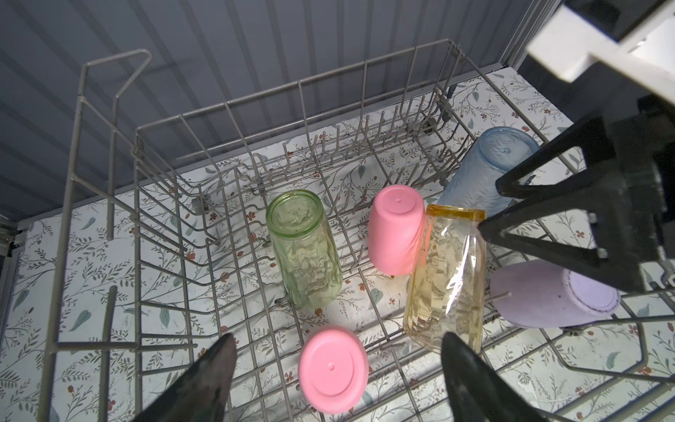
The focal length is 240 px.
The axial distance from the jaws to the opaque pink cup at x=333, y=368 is 6.8cm.
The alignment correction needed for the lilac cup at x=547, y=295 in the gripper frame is 22.3cm right and 9.7cm down.
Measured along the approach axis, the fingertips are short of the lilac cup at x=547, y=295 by 12.0cm.
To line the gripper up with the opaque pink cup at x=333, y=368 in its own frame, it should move 0.2cm left and 12.3cm down.
